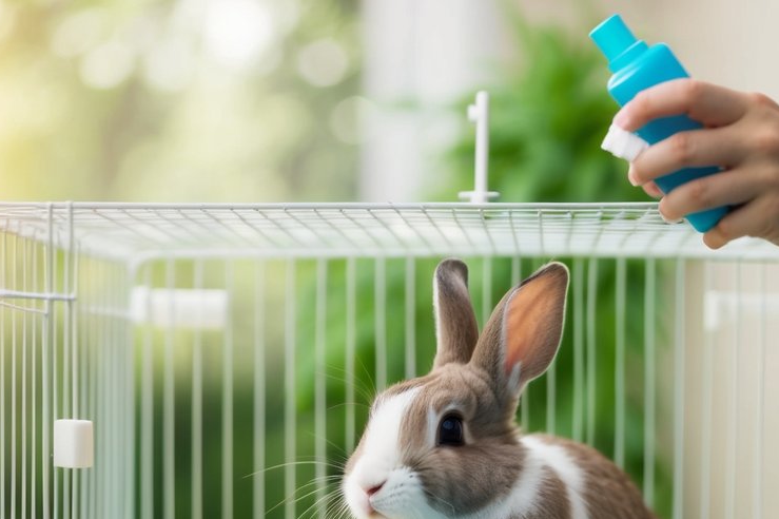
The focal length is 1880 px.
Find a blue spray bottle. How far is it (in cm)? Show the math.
Pixel: (641, 77)
Endpoints: (612, 16), (709, 228)
Size in the image = √((709 - 612)² + (228 - 16)²) = 233 px
Physical size ≈ 13.8 cm
Depth = focal length · physical size / size in the image = 1880 · 13.8 / 233 = 111.3 cm
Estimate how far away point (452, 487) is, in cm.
125.0
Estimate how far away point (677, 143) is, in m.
1.090
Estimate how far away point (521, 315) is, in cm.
131.4
